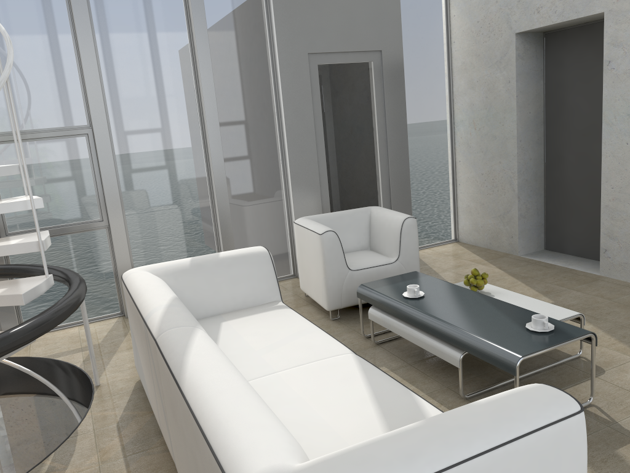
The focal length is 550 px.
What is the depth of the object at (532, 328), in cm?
271.0
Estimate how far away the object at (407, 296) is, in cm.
336.1
